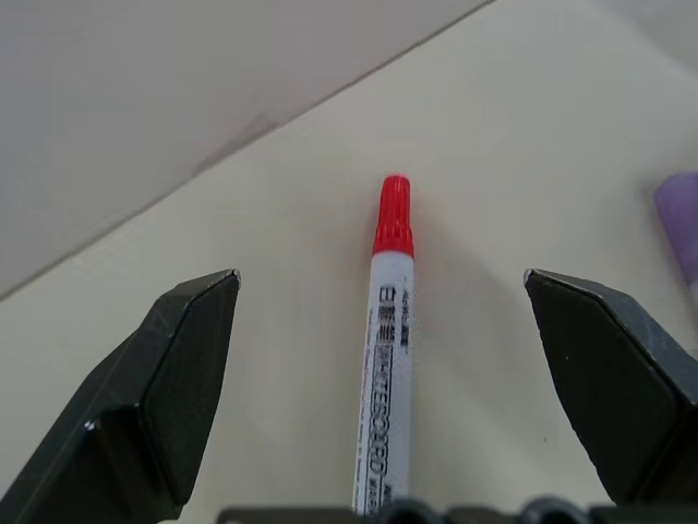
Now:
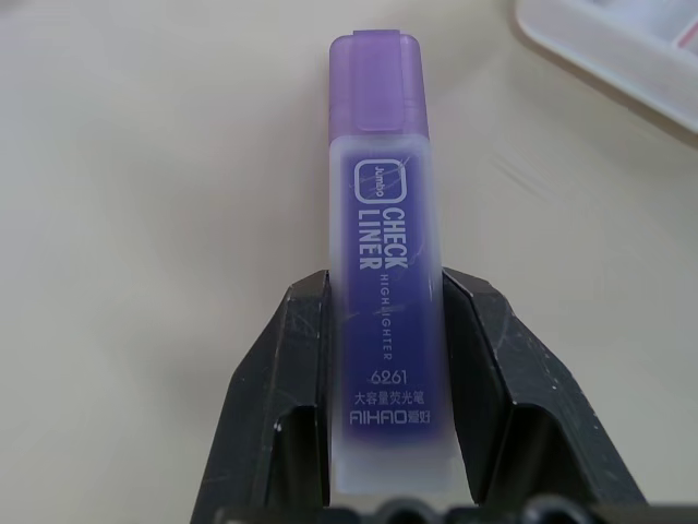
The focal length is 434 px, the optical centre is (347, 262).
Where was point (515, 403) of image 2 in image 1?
on the gripper
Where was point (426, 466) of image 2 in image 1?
out of view
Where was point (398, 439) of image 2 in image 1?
out of view
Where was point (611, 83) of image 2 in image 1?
out of view
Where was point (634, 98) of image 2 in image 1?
out of view
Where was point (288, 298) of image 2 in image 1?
on the gripper
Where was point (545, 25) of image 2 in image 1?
out of view
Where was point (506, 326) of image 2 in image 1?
on the gripper
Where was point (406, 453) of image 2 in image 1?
out of view
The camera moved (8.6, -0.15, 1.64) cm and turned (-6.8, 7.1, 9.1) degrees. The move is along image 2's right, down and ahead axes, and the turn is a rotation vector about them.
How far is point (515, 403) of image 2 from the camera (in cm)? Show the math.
Same point in image 1: it moves with the camera, so can't triangulate
Depth: about 5.9 cm
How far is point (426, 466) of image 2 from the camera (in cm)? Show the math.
Same point in image 1: out of view, so can't triangulate
Depth: about 7.6 cm
